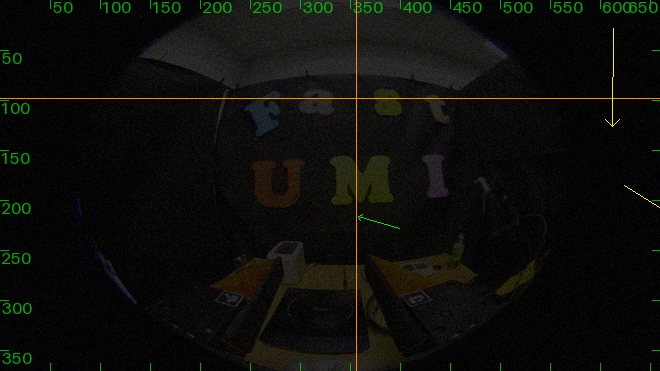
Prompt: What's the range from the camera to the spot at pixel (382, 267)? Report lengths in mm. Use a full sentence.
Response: The depth of the spot at pixel (382, 267) is 117 millimetres.

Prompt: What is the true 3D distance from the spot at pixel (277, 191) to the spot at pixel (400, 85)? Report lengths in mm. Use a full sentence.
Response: From the spot at pixel (277, 191) to the spot at pixel (400, 85) it is 1140 millimetres.

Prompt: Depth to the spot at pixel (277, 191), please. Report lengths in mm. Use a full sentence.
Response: The distance between the lens and the spot at pixel (277, 191) is 863 millimetres.

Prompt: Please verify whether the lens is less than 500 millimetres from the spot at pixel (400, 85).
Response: No

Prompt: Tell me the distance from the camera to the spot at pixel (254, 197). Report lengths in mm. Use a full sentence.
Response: The camera's distance to the spot at pixel (254, 197) comes out to 856 millimetres.

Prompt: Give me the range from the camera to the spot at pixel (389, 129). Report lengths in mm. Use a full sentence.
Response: Along the camera's viewing axis, the spot at pixel (389, 129) is 856 millimetres out.

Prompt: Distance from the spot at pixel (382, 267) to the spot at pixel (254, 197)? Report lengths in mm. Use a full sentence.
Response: In the real scene, the spot at pixel (254, 197) and the spot at pixel (382, 267) are separated by 873 millimetres, point to point.

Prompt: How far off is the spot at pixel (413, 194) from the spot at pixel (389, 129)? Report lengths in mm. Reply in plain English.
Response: Straight-line distance, the spot at pixel (389, 129) to the spot at pixel (413, 194): 444 millimetres.

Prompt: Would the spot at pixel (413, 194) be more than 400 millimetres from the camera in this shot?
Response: Yes

